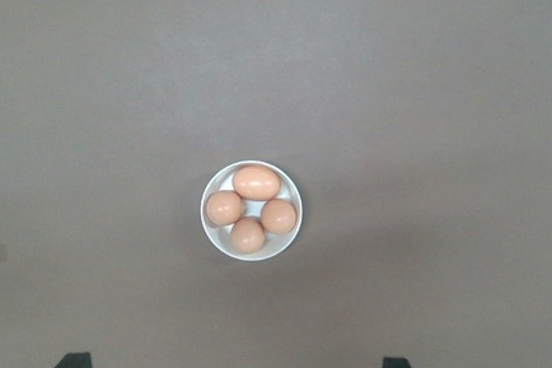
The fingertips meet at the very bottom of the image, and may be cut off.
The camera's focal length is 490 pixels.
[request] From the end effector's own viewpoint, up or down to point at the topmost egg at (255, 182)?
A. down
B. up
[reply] B
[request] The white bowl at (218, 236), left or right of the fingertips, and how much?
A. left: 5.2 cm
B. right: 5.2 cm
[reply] A
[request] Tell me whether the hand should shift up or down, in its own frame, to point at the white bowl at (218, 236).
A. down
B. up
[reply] A
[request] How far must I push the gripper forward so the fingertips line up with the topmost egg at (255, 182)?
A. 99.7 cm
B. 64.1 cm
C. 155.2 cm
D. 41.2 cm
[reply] D
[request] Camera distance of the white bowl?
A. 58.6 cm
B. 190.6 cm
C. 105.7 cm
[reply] A
